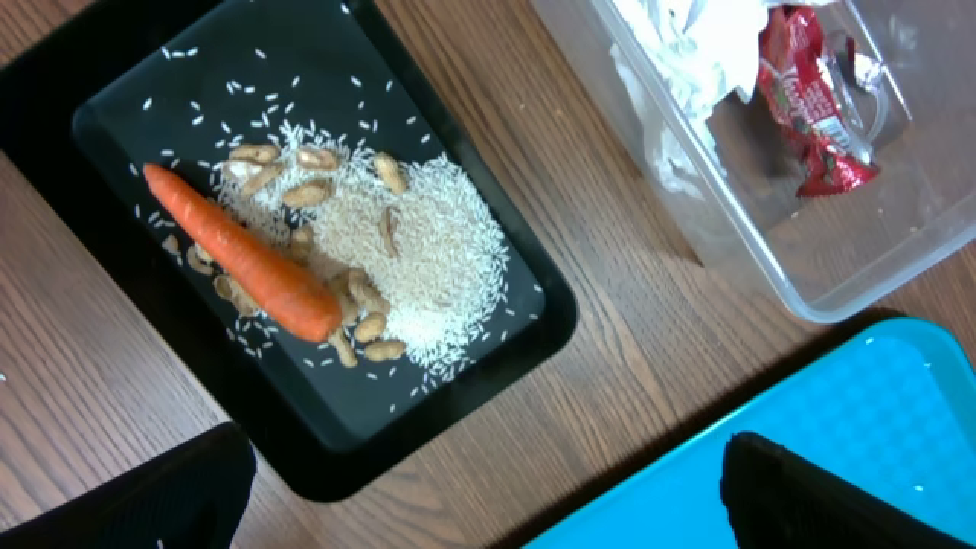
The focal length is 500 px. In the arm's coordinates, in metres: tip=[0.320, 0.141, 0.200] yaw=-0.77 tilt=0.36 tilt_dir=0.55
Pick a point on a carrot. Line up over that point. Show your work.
Carrot: at (282, 287)
Going straight down, the gripper lands at: (457, 296)
Offset right in the picture ≈ -0.094 m
Offset up in the picture ≈ 0.009 m
Picture right, in the arm's axes = (cos(yaw), sin(yaw)) = (cos(-0.77), sin(-0.77)) = (0.718, -0.696)
Picture up, in the arm's axes = (-sin(yaw), cos(yaw)) = (0.696, 0.718)
Move = offset right × picture right + offset up × picture up = -0.094 × (0.718, -0.696) + 0.009 × (0.696, 0.718) = (-0.061, 0.072) m
Goal = tip + move = (0.320, 0.141) + (-0.061, 0.072) = (0.259, 0.213) m
Distance to move = √((-0.061)² + 0.072²) = 0.094 m
Lined up before moving (within 0.02 m)? 0.094 ≥ 0.02, so no
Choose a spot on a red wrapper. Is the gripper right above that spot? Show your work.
Red wrapper: at (801, 81)
Going straight down, the gripper lands at: (457, 296)
Offset right in the picture ≈ 0.175 m
Offset up in the picture ≈ 0.118 m
Picture right, in the arm's axes = (cos(yaw), sin(yaw)) = (cos(-0.77), sin(-0.77)) = (0.718, -0.696)
Picture up, in the arm's axes = (-sin(yaw), cos(yaw)) = (0.696, 0.718)
Move = offset right × picture right + offset up × picture up = 0.175 × (0.718, -0.696) + 0.118 × (0.696, 0.718) = (0.208, -0.037) m
Goal = tip + move = (0.320, 0.141) + (0.208, -0.037) = (0.528, 0.104) m
Distance to move = √(0.208² + (-0.037)²) = 0.211 m
Lined up (within 0.02 m)? 0.211 ≥ 0.02, so no
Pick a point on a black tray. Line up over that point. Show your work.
Black tray: at (327, 458)
Going straight down, the gripper lands at: (457, 296)
Offset right in the picture ≈ -0.080 m
Offset up in the picture ≈ -0.101 m
Picture right, in the arm's axes = (cos(yaw), sin(yaw)) = (cos(-0.77), sin(-0.77)) = (0.718, -0.696)
Picture up, in the arm's axes = (-sin(yaw), cos(yaw)) = (0.696, 0.718)
Move = offset right × picture right + offset up × picture up = -0.080 × (0.718, -0.696) + (-0.101) × (0.696, 0.718) = (-0.128, -0.017) m
Goal = tip + move = (0.320, 0.141) + (-0.128, -0.017) = (0.192, 0.124) m
Distance to move = √((-0.128)² + (-0.017)²) = 0.129 m
Lined up before moving (within 0.02 m)? 0.129 ≥ 0.02, so no
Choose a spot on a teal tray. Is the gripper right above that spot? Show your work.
Teal tray: at (870, 412)
Going straight down, the gripper lands at: (457, 296)
Offset right in the picture ≈ 0.275 m
Offset up in the picture ≈ -0.080 m
Picture right, in the arm's axes = (cos(yaw), sin(yaw)) = (cos(-0.77), sin(-0.77)) = (0.718, -0.696)
Picture up, in the arm's axes = (-sin(yaw), cos(yaw)) = (0.696, 0.718)
Move = offset right × picture right + offset up × picture up = 0.275 × (0.718, -0.696) + (-0.080) × (0.696, 0.718) = (0.142, -0.249) m
Goal = tip + move = (0.320, 0.141) + (0.142, -0.249) = (0.462, -0.108) m
Distance to move = √(0.142² + (-0.249)²) = 0.287 m
Lined up (within 0.02 m)? 0.287 ≥ 0.02, so no
